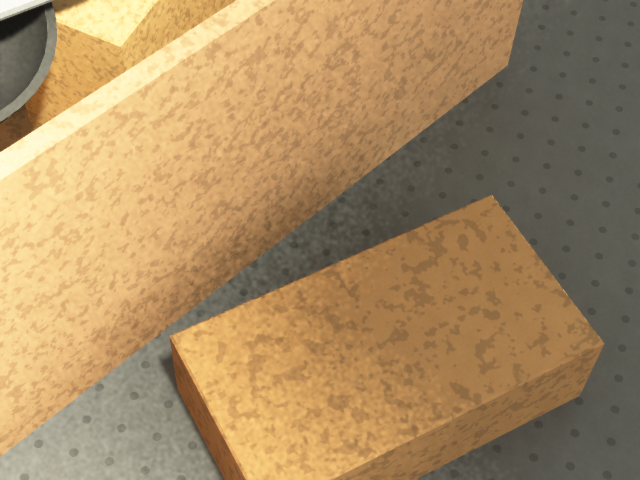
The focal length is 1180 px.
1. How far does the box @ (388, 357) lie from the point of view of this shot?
35.4 cm
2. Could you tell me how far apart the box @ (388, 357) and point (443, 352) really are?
1.7 cm
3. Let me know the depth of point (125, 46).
38.1 cm
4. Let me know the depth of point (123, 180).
32.3 cm
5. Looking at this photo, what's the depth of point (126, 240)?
34.4 cm
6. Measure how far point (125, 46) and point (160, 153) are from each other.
6.8 cm
